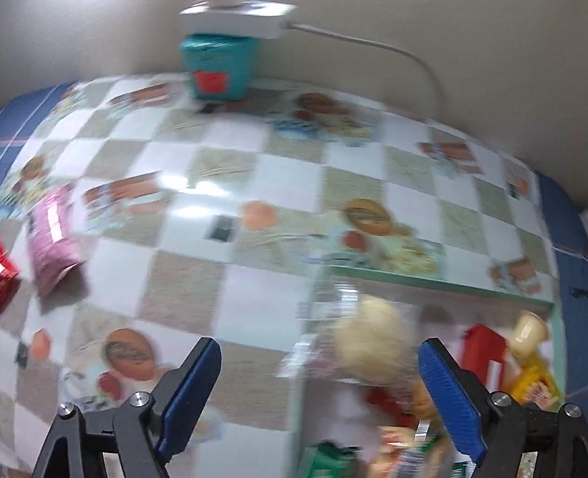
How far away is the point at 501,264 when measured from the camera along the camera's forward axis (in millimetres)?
254

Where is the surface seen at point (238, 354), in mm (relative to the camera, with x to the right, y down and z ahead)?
(-41, 82, 190)

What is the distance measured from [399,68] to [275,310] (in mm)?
326

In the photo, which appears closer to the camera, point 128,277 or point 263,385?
point 263,385

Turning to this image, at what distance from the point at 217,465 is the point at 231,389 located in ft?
0.199

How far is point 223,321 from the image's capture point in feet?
0.654

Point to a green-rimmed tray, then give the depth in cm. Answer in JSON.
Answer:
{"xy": [434, 283], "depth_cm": 20.4}

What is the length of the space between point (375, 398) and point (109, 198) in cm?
29.3

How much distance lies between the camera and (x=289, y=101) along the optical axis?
0.324m

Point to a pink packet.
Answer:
[54,244]

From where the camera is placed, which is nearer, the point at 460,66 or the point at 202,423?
the point at 202,423

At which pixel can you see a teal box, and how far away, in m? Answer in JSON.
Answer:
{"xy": [220, 66], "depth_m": 0.262}

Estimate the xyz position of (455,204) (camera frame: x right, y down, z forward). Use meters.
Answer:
(0.182, -0.043, 0.284)

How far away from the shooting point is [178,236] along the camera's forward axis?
22.6cm

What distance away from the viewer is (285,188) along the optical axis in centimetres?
26.0

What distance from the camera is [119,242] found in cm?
21.7

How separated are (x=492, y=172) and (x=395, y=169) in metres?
0.170

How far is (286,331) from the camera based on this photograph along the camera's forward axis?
0.202m

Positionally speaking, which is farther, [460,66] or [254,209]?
[460,66]

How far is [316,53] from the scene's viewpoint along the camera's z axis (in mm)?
305
